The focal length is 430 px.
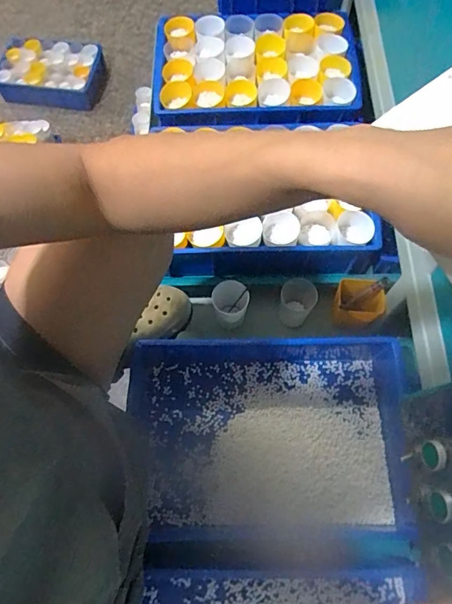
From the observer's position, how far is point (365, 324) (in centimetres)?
77.3

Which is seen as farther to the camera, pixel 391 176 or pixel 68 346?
pixel 68 346

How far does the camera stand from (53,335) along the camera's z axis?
1.422 feet

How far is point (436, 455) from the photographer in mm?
410

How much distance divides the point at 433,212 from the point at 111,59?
6.140ft

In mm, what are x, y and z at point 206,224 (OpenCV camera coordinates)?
(-14, -56, 310)

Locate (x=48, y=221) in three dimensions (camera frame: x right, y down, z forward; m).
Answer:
(-0.124, -0.056, 0.299)

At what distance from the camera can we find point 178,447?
27.05 inches

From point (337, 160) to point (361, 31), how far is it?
0.800 m

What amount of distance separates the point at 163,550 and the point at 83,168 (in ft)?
1.813

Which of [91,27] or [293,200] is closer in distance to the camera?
[293,200]

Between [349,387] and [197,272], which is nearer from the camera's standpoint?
[349,387]

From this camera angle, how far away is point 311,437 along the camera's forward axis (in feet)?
2.206

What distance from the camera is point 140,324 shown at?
0.675 m

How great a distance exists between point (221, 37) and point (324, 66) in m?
0.214

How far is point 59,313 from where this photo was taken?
422 mm

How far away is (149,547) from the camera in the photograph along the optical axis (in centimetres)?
61.9

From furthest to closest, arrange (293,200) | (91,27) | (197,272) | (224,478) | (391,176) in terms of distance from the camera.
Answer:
(91,27)
(197,272)
(224,478)
(293,200)
(391,176)

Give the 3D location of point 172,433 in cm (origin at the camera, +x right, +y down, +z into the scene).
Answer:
(-8.6, 21.2, 69.5)

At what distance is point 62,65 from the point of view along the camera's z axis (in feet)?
5.413

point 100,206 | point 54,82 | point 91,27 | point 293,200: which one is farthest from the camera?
point 91,27

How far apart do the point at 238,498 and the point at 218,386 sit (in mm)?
173

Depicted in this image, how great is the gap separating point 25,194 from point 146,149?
8.4cm
